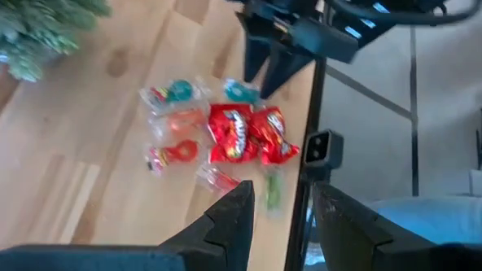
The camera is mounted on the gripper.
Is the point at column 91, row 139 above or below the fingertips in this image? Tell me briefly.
In the image, the point at column 91, row 139 is above the fingertips.
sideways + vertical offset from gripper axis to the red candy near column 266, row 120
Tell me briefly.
It's 5 mm left and 26 mm down.
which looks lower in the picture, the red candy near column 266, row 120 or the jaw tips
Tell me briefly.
In the picture, the jaw tips appear lower than the red candy near column 266, row 120.
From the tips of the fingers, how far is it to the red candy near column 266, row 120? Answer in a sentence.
The red candy near column 266, row 120 lies roughly 234 mm from the fingertips.
